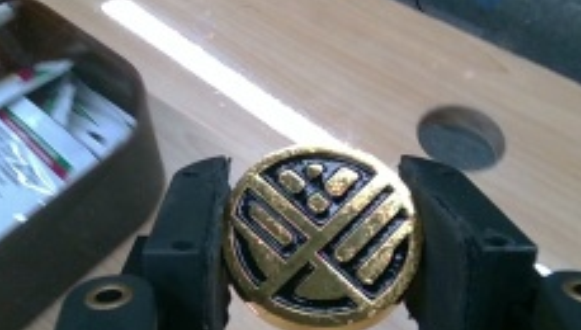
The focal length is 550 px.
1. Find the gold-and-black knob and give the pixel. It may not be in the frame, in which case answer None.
column 320, row 239
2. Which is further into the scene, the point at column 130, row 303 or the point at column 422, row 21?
the point at column 422, row 21
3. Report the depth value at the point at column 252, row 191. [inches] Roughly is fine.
3 in
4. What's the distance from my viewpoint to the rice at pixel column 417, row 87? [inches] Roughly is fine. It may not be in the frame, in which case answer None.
None
